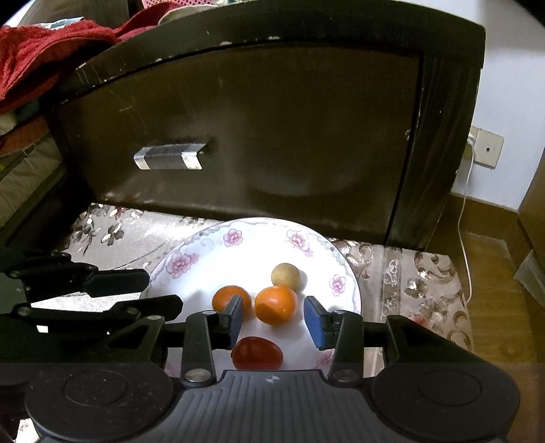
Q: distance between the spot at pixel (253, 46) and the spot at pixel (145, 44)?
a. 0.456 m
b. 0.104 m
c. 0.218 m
b
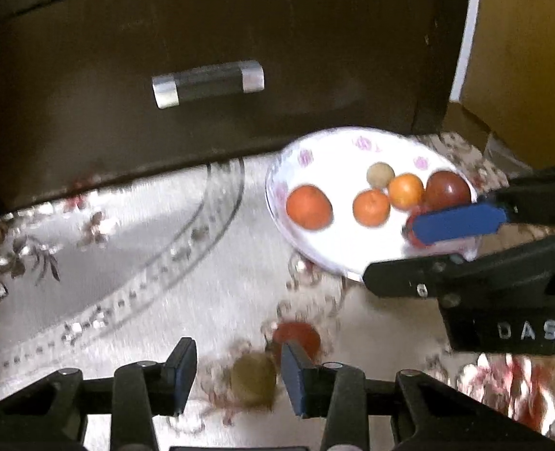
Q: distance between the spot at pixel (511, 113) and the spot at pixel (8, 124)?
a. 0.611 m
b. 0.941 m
b
